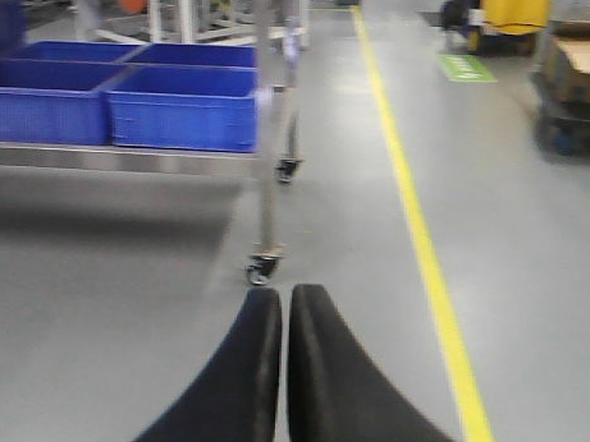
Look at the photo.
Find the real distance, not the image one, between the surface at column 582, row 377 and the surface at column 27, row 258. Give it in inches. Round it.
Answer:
62 inches
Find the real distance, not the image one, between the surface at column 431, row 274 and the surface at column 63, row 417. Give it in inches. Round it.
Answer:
43 inches
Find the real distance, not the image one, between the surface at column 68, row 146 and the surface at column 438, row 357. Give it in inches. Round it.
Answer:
44 inches
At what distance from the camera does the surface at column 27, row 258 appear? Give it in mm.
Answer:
1961 millimetres
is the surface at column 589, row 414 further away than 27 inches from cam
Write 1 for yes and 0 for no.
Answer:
1
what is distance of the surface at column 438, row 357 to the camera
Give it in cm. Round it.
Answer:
161 centimetres
